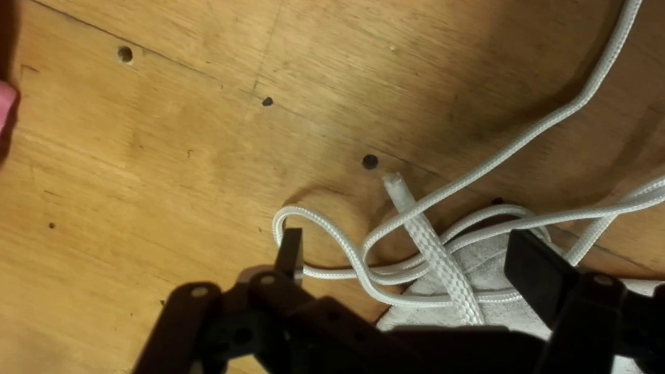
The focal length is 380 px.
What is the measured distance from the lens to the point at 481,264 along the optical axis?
0.23 meters

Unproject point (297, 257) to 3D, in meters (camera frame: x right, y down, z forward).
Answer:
(-0.013, 0.024, 0.133)

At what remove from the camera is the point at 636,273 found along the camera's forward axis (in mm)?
228

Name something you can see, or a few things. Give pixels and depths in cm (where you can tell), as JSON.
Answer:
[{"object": "thick white braided rope", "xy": [437, 249]}, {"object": "white-grey cloth", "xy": [485, 271], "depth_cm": 22.8}, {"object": "thin white cord", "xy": [467, 179]}]

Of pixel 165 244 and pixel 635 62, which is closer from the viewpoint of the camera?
pixel 635 62

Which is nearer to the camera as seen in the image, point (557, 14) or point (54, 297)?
point (557, 14)

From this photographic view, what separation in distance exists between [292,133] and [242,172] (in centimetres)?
4.2

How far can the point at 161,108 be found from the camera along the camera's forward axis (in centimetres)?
23.6

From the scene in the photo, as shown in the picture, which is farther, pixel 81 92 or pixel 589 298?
pixel 81 92

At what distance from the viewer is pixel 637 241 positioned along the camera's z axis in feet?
0.73

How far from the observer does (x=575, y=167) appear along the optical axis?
21.6 centimetres

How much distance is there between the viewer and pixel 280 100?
0.23 metres

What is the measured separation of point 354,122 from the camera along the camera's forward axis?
0.735 feet

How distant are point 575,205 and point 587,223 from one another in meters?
0.01

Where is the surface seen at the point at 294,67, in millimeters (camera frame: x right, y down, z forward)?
(-23, -70, 219)

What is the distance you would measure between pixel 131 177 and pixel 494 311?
0.820 feet

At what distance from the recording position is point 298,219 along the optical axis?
0.25 meters

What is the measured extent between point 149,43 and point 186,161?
72 millimetres
